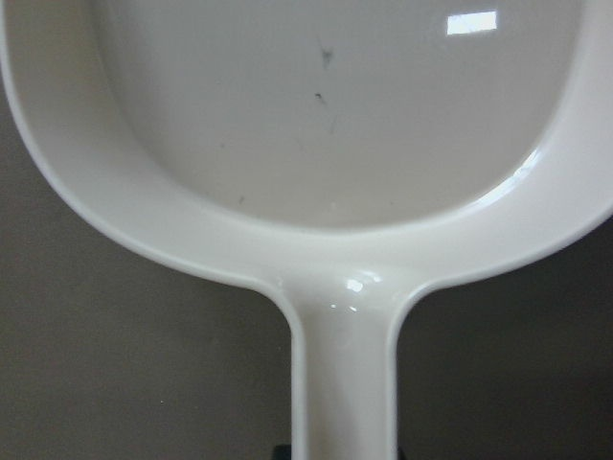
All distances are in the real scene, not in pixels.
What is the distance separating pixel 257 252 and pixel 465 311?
112 millimetres

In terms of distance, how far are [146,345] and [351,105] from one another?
0.14m

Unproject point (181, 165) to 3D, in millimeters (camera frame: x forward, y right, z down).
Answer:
(185, -52, -28)

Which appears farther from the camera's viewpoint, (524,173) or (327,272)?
(524,173)

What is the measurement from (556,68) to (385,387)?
0.482ft

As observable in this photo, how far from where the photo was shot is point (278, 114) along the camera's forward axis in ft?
0.60

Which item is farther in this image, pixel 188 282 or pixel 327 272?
pixel 188 282

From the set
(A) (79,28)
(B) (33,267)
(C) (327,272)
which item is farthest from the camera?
(B) (33,267)

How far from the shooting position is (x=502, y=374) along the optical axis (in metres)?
0.22

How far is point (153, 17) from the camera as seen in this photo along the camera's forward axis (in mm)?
182

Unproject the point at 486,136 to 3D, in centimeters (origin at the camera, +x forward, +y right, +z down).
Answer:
(18.4, 7.4, -4.0)

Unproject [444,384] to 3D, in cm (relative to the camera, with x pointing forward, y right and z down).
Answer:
(21.7, 6.7, 7.4)

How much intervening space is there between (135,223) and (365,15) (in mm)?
121

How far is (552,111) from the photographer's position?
0.598 feet

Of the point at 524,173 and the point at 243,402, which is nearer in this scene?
the point at 524,173

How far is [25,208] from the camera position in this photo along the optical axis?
0.20 meters

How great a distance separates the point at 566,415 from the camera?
22.1 centimetres

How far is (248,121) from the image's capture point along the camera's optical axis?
0.606ft

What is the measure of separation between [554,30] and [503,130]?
45 millimetres

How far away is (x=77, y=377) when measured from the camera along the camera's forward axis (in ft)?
0.69

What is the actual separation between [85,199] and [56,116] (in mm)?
37

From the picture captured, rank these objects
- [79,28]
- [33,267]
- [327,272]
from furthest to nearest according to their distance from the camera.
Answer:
[33,267] → [79,28] → [327,272]

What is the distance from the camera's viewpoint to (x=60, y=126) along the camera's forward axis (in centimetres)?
16.1
